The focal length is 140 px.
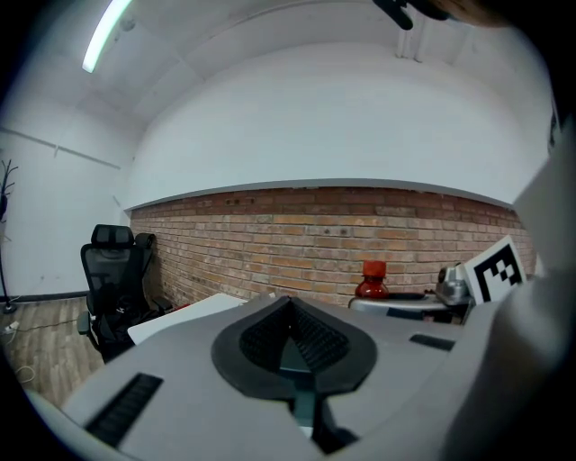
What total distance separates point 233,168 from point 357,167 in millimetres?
654

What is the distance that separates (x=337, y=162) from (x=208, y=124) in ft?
3.515

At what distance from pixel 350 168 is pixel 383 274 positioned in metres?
0.540

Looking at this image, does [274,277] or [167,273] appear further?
[167,273]

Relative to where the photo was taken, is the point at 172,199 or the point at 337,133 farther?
the point at 172,199

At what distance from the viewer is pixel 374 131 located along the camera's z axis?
512 mm

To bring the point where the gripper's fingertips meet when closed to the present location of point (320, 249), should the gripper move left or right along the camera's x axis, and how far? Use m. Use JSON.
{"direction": "right", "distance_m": 0.161}

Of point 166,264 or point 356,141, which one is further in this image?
point 166,264

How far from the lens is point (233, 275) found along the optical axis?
821 millimetres

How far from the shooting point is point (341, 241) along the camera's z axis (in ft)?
2.181

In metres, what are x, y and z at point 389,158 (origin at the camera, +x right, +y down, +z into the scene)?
(0.460, -0.326, 0.494)

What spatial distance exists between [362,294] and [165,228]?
5.403ft

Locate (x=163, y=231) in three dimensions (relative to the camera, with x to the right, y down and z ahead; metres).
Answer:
(-1.284, 0.017, 1.107)

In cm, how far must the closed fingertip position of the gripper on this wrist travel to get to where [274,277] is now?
67.5

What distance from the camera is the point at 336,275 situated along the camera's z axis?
65.8cm

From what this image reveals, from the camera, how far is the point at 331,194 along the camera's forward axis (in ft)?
2.281

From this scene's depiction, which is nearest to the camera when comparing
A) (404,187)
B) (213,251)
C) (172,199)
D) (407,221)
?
(404,187)

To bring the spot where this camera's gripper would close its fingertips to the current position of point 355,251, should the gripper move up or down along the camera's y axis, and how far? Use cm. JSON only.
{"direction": "down", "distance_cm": 5.5}

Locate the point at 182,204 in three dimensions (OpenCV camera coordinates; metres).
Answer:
(-0.956, -0.230, 1.035)

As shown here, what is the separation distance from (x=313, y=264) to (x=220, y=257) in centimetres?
62.1

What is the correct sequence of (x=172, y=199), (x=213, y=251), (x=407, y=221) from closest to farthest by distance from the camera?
(x=407, y=221) → (x=213, y=251) → (x=172, y=199)

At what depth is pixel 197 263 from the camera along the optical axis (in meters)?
0.922

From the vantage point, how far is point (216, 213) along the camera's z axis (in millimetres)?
900

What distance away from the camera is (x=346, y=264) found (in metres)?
0.649

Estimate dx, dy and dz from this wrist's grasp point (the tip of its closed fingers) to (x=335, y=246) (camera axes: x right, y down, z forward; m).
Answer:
(0.233, 0.029, 0.561)

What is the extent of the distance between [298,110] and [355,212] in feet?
2.192

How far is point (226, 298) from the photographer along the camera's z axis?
0.765m
